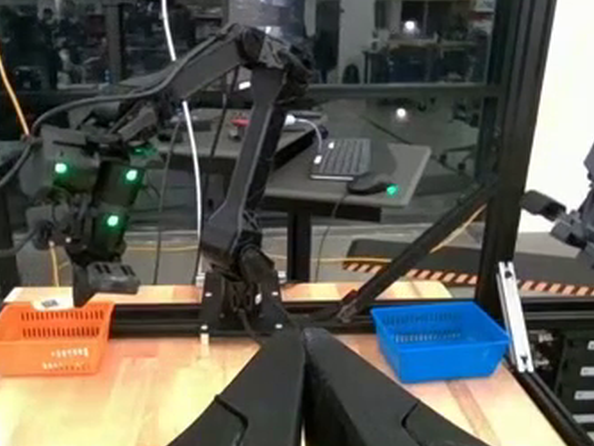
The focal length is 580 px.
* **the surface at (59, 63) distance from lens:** 3.20 m.
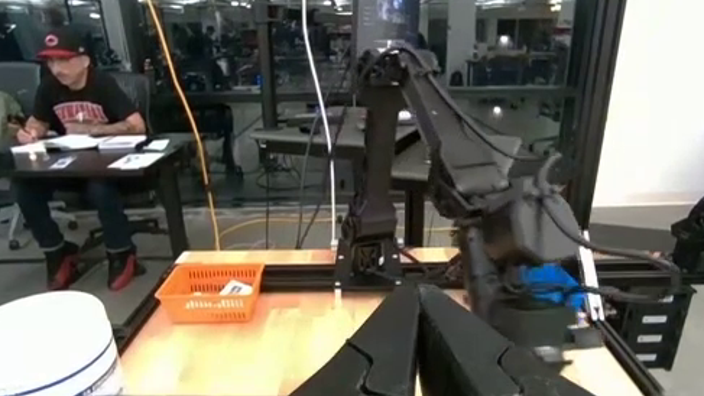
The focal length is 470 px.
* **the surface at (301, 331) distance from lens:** 0.71 m.
